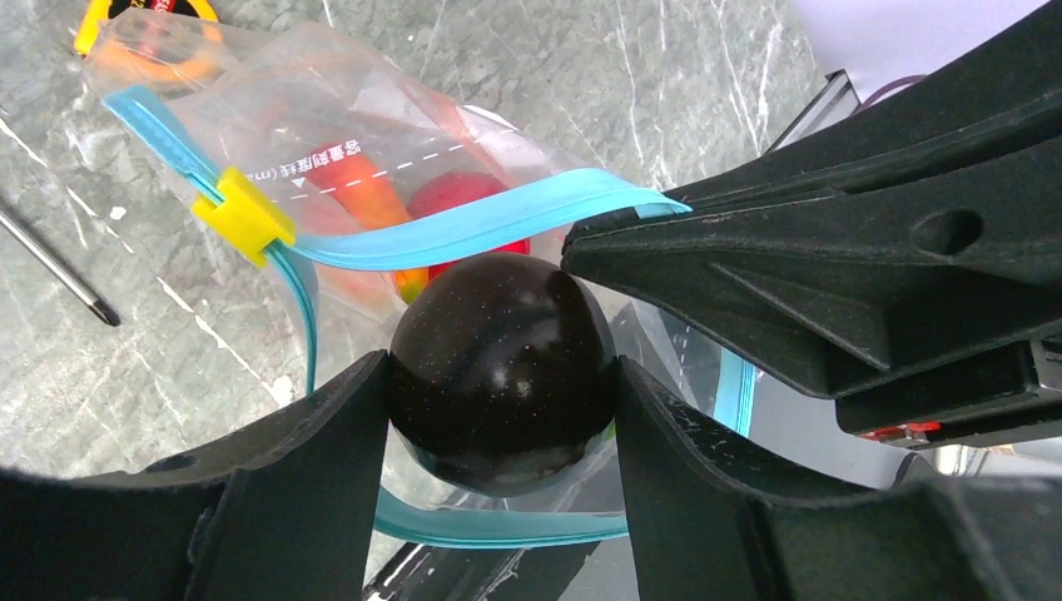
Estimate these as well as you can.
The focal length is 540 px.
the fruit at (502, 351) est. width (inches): 2.2
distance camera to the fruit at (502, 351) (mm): 123
